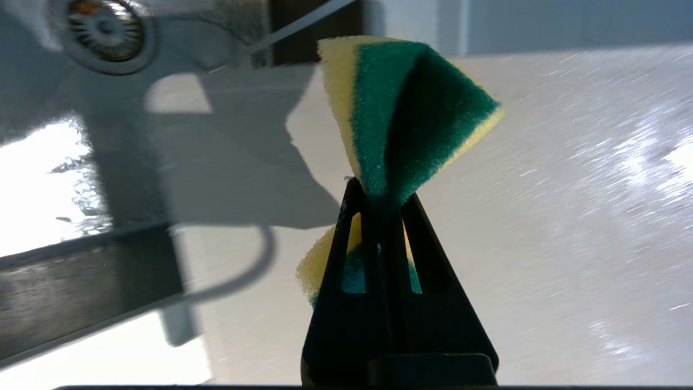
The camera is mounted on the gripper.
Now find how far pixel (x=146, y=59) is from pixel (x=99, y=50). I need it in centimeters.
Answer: 5.5
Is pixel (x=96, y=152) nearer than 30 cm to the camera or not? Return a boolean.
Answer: false
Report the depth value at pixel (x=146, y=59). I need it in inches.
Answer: 19.2
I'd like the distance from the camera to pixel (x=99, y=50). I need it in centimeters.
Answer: 44.8
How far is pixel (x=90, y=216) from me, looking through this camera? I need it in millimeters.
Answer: 456
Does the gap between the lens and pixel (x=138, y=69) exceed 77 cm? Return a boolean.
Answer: false
